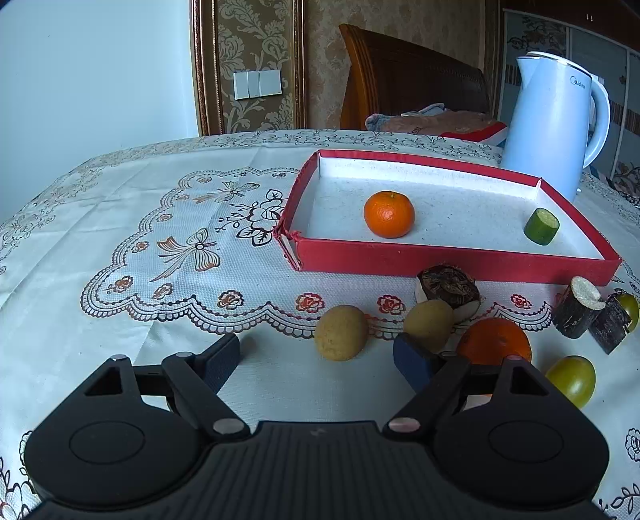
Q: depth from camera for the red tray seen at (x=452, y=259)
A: 19.1 centimetres
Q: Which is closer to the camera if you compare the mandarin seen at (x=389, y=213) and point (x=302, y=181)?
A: The mandarin seen at (x=389, y=213)
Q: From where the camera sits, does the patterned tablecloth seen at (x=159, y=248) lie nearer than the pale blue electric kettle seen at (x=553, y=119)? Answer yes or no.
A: Yes
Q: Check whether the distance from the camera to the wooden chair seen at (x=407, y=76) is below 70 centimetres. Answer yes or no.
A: No
